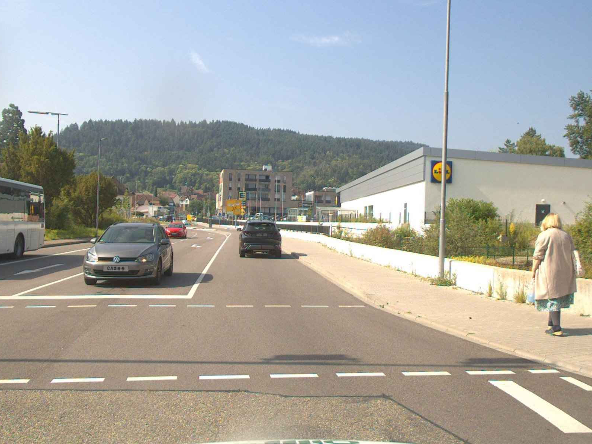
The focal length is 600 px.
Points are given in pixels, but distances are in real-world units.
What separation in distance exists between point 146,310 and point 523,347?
599 centimetres

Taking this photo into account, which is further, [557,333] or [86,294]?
[86,294]

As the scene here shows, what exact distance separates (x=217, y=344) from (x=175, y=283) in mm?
7698

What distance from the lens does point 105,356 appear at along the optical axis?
6721mm

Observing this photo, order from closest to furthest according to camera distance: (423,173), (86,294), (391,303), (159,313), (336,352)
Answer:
(336,352) < (159,313) < (391,303) < (86,294) < (423,173)

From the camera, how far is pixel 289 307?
10847 millimetres

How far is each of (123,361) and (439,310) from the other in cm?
583

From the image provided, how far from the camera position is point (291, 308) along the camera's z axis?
419 inches

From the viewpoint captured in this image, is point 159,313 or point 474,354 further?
point 159,313

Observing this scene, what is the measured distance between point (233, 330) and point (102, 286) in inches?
257

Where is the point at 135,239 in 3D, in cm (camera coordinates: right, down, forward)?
(-459, 47, 1702)

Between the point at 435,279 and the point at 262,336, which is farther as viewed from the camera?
the point at 435,279

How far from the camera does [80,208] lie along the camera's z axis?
59.1 m

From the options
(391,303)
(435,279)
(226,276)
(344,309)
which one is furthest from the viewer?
(226,276)

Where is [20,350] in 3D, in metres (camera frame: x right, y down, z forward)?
(-3.28, 1.46, 7.04)

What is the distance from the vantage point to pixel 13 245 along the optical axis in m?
22.6

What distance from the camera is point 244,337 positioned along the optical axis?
799 centimetres

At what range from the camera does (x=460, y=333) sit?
8438 millimetres

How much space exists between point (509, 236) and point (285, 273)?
30907mm

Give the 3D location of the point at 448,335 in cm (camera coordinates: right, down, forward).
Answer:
(208, 148, 820)

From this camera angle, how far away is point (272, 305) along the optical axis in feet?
36.3

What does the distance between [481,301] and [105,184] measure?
5222 cm

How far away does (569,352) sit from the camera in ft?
23.8
